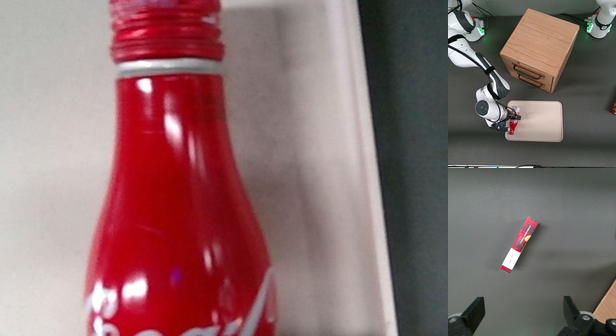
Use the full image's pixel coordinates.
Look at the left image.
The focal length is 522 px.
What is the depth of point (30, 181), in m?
0.19
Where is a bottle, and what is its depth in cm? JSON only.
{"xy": [184, 282], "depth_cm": 12.7}
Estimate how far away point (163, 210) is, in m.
0.13
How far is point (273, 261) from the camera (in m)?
0.17
